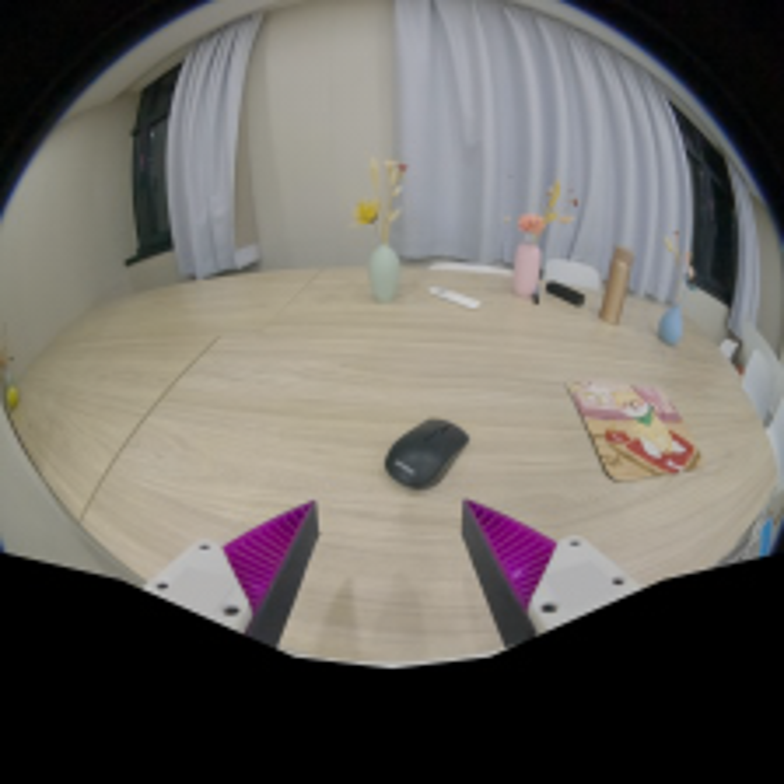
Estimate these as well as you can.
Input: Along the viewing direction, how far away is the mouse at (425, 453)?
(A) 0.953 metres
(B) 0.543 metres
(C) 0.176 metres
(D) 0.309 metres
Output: (D) 0.309 metres
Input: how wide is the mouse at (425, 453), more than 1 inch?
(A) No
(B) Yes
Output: (B) Yes
